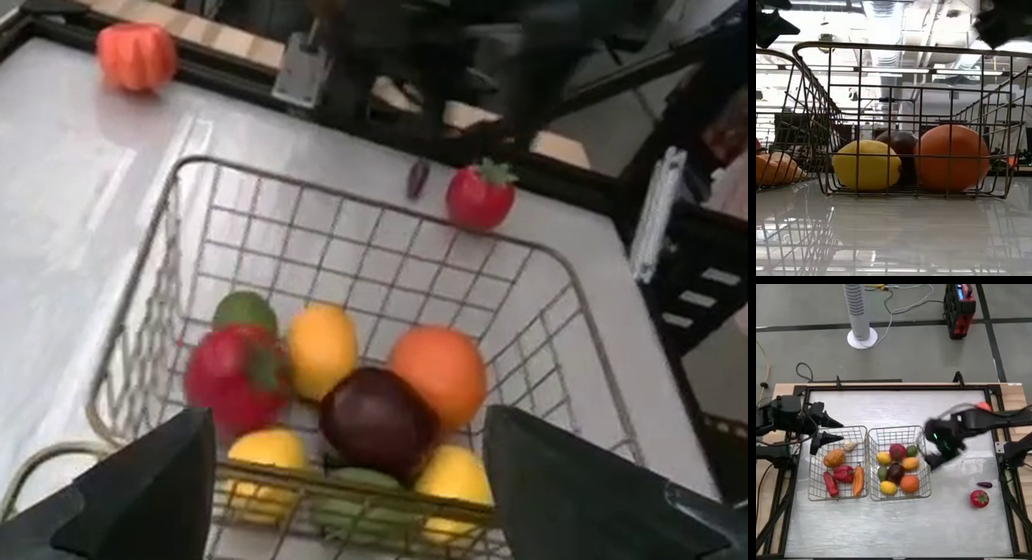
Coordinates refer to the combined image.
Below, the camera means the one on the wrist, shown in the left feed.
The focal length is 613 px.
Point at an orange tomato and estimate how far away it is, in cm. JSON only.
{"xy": [138, 56], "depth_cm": 62.1}
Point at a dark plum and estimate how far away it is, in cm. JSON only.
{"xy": [377, 418], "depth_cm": 38.0}
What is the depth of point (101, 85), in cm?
65.8
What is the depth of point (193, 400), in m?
0.360
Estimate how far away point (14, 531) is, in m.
0.064
